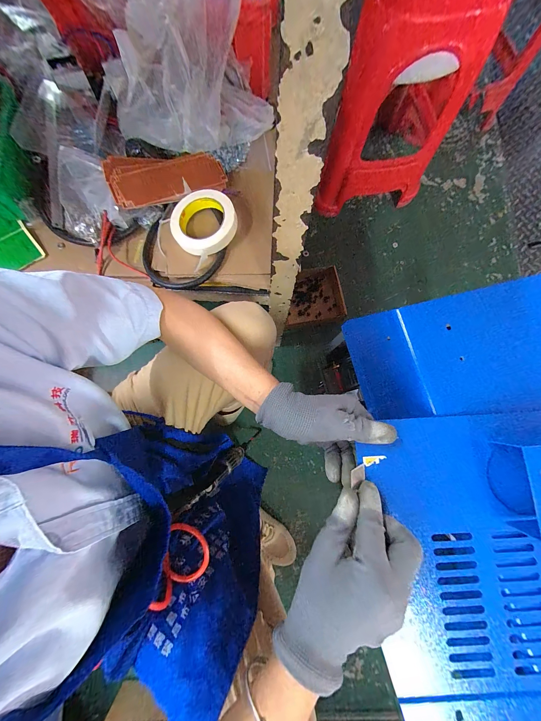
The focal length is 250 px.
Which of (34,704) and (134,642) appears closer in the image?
(34,704)

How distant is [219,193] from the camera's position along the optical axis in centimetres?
42.8

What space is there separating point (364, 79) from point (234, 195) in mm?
396

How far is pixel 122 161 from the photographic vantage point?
0.424 metres

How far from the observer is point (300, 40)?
0.137 metres

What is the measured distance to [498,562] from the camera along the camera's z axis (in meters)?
0.257

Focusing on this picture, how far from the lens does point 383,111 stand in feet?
2.658

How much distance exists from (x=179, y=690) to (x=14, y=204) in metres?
0.766

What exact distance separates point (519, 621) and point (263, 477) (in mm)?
541

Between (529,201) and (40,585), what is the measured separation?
1.518m

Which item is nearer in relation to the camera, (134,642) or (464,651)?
(464,651)

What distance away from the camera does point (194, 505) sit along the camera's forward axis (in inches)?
20.03

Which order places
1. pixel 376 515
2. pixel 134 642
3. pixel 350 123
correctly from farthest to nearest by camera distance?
pixel 350 123 > pixel 134 642 > pixel 376 515

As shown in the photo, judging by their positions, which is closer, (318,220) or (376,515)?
(376,515)

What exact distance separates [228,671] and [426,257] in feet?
3.660

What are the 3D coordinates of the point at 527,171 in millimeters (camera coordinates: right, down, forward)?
(951, -699, 943)

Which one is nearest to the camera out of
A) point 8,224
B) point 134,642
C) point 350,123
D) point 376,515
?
point 376,515

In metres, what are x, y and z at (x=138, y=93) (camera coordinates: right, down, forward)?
(-0.224, -0.455, 0.434)

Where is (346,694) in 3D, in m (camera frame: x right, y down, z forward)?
(0.189, 0.833, 0.636)

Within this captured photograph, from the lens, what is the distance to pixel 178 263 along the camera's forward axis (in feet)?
1.447

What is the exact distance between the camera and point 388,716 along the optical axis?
1.994 ft

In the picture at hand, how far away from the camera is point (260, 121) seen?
449 mm

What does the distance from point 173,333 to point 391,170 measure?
852 mm
